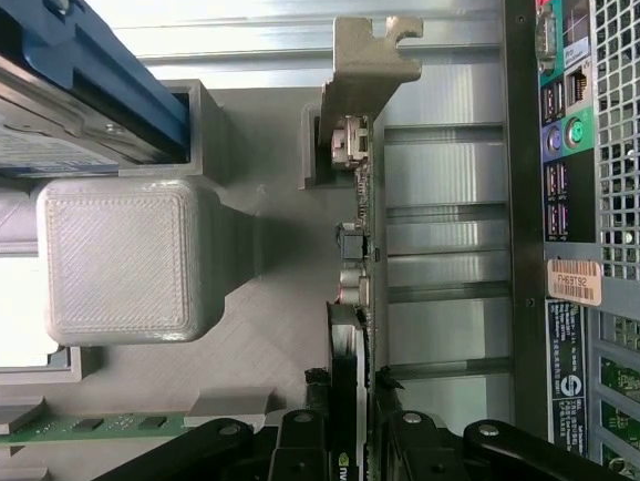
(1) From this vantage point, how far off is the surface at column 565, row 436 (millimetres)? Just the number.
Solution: 204
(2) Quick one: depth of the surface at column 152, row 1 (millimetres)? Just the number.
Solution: 220
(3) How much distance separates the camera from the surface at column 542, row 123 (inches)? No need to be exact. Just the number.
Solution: 8
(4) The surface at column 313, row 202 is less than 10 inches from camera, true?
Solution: Yes.
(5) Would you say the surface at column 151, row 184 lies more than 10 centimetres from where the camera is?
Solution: No.
